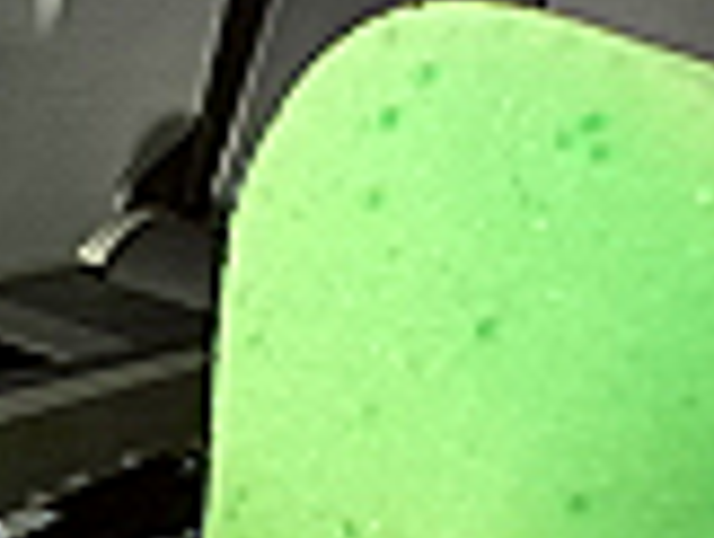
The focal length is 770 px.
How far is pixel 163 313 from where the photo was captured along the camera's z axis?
33.5 centimetres

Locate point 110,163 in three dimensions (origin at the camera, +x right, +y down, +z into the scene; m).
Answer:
(-0.154, -0.065, 0.508)

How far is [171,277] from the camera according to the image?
1.213 feet

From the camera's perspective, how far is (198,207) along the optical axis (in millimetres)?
497

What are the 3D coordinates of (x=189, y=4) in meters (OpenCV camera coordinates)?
(-0.100, -0.160, 0.494)

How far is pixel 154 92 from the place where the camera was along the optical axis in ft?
1.637

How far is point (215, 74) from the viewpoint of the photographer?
1.617 feet

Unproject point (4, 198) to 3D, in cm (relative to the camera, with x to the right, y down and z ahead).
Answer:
(-23.2, -4.5, 54.0)

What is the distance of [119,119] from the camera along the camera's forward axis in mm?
508

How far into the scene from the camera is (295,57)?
0.497 m

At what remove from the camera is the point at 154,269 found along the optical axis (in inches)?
14.86

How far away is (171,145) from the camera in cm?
48.0
